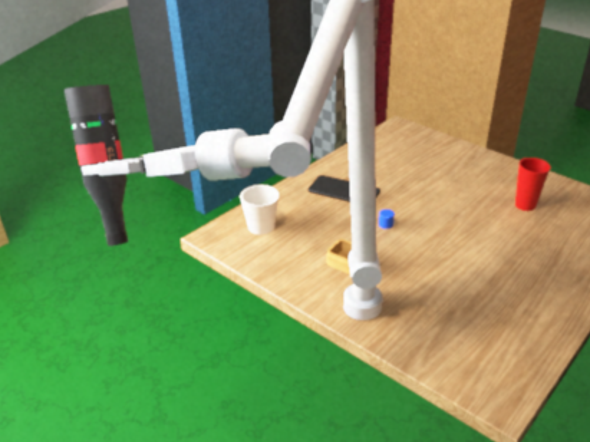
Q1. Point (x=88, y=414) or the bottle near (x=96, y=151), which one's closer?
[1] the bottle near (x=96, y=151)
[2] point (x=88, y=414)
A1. [1]

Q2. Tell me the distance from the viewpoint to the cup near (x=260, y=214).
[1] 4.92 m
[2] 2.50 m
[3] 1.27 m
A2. [3]

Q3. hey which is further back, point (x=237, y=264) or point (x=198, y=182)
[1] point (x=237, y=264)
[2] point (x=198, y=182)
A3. [2]

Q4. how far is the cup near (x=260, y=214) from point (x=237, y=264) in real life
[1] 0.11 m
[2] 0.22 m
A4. [1]

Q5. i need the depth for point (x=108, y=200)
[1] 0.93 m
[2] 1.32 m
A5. [1]

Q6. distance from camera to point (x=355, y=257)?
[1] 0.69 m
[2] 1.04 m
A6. [2]

